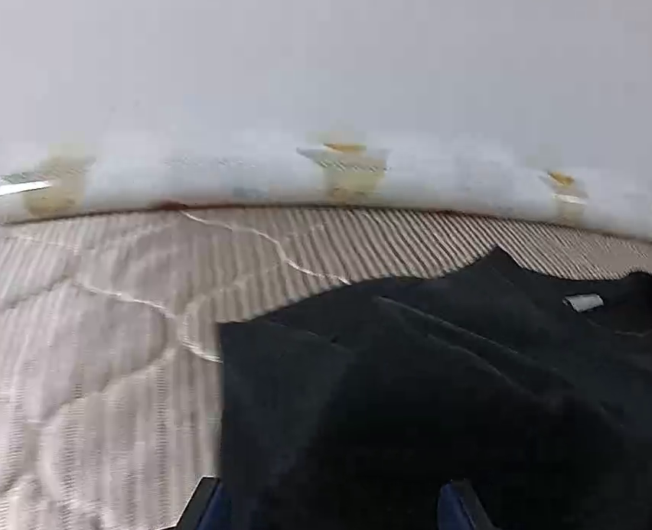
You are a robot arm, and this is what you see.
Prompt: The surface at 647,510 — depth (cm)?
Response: 17.3 centimeters.

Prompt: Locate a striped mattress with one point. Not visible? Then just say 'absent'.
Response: 60,372

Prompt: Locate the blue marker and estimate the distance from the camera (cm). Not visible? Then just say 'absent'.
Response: absent

